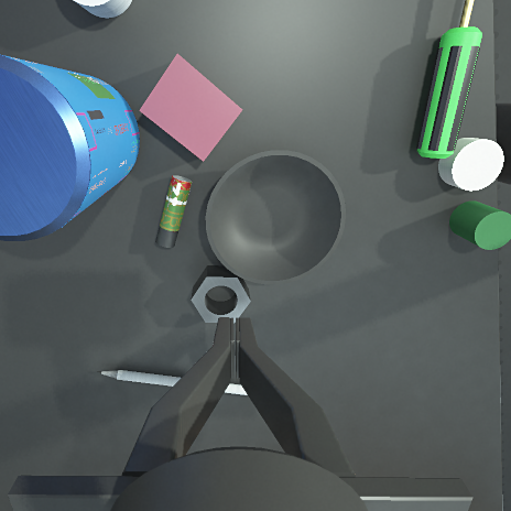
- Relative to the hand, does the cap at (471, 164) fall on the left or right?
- right
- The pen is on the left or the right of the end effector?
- left
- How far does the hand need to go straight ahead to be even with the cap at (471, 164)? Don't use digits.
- four inches
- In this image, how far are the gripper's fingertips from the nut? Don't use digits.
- four inches
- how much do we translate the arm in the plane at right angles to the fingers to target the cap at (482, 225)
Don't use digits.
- seven inches to the right; one inch up
